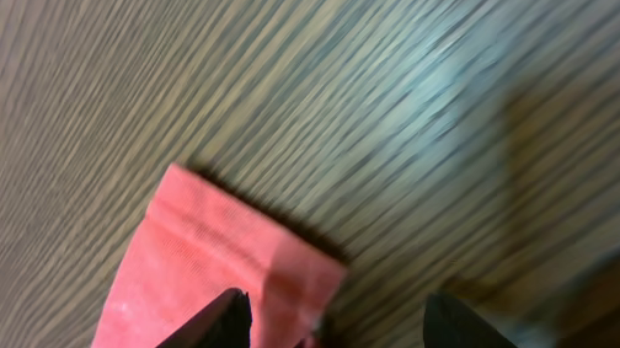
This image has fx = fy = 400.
What's the camera's distance to the red cloth at (209, 246)? Round it. Spell it out. -> Thirteen centimetres
Is the red cloth at (209, 246) left or right of the robot hand? -> Left
